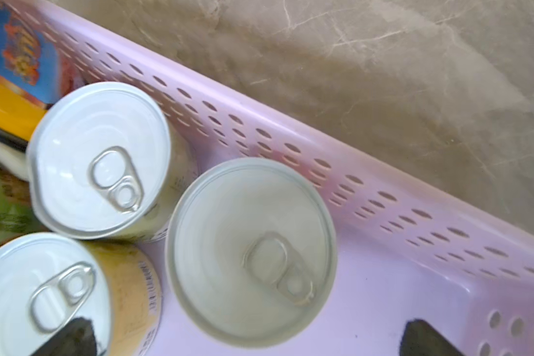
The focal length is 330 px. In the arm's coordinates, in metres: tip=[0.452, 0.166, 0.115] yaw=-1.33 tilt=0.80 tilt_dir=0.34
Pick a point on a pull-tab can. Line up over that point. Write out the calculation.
Pull-tab can: pixel (252, 253)
Where the gripper would land: (252, 315)
Gap right in the image ≈ 0.000 m
Gap up in the image ≈ 0.024 m
Image right, in the arm's axes = (cos(yaw), sin(yaw)) = (cos(-1.33), sin(-1.33)) = (0.238, -0.971)
Image up, in the arm's axes = (-sin(yaw), cos(yaw)) = (0.971, 0.238)
Move = gap right × image right + gap up × image up = 0.000 × (0.238, -0.971) + 0.024 × (0.971, 0.238) = (0.023, 0.006) m
New position = tip + move = (0.452, 0.166) + (0.023, 0.006) = (0.475, 0.172) m
Distance to move = √(0.023² + 0.006²) = 0.024 m
Lined up before the move (within 0.02 m)? 0.024 ≥ 0.02, so no
